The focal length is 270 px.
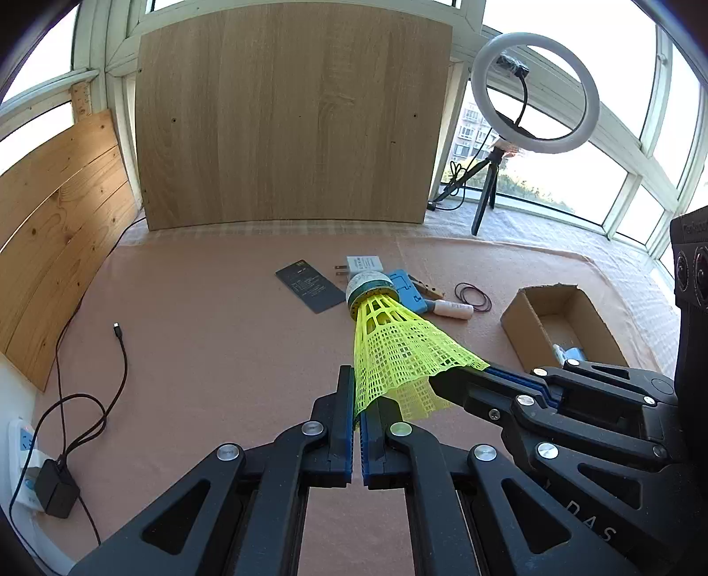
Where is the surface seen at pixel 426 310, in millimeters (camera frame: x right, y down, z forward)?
(93, 12, 350)

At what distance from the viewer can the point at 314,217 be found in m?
0.473

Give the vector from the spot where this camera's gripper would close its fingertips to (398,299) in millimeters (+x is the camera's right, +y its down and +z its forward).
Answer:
(23, -36, 13)

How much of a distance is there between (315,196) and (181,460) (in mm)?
437

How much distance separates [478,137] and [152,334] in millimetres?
707

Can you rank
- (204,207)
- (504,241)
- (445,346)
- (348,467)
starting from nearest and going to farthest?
(348,467)
(445,346)
(204,207)
(504,241)

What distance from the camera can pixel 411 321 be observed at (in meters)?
0.125

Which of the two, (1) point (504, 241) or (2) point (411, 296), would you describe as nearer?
(2) point (411, 296)

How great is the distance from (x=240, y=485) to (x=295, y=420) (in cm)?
19.8

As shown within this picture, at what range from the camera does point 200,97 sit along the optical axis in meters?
0.296

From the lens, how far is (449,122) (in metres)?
0.439

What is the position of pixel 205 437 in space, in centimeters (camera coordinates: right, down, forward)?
(-14.6, 13.2, 21.3)

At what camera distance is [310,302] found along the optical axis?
34.2 centimetres

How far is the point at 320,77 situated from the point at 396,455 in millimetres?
474

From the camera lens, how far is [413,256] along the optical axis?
0.431 meters

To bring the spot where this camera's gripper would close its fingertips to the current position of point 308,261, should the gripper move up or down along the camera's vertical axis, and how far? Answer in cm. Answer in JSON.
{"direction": "up", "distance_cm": 9.4}

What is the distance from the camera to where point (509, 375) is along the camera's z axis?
0.332ft

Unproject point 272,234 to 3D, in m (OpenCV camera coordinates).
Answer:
(-0.140, -0.113, 0.434)

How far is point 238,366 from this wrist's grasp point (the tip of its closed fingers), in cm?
19.2

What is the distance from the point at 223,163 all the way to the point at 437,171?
437 mm

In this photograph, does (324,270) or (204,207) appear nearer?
(324,270)

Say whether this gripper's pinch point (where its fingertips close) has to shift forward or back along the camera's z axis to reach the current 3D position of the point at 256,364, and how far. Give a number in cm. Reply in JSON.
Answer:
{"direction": "forward", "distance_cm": 14.6}

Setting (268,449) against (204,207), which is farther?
(204,207)

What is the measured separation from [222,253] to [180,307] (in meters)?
0.119

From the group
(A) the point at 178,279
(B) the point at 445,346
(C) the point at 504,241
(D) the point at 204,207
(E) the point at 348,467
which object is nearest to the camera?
(E) the point at 348,467

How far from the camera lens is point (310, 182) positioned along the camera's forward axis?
0.432 meters

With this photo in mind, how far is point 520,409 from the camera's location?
7.8cm
